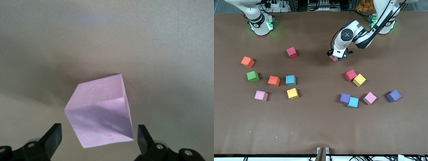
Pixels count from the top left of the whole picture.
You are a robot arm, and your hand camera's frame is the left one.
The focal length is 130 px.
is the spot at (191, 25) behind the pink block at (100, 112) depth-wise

yep

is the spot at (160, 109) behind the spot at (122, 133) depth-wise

yep

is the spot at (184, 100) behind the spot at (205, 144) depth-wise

nope

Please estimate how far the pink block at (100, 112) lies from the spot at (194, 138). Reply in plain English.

Roughly 191 millimetres in a straight line.

